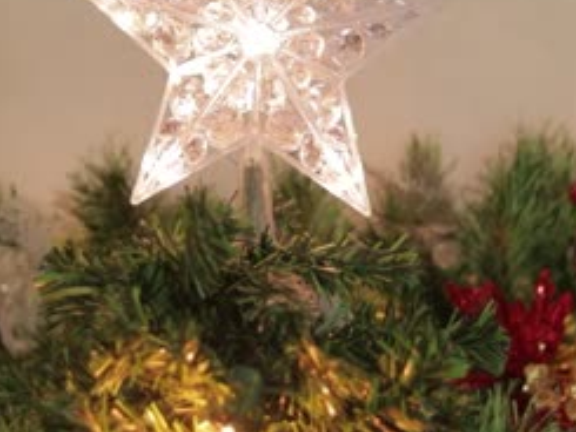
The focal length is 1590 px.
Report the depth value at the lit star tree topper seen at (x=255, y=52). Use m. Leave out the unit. 0.797
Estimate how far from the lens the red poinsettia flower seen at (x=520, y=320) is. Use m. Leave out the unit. 0.857
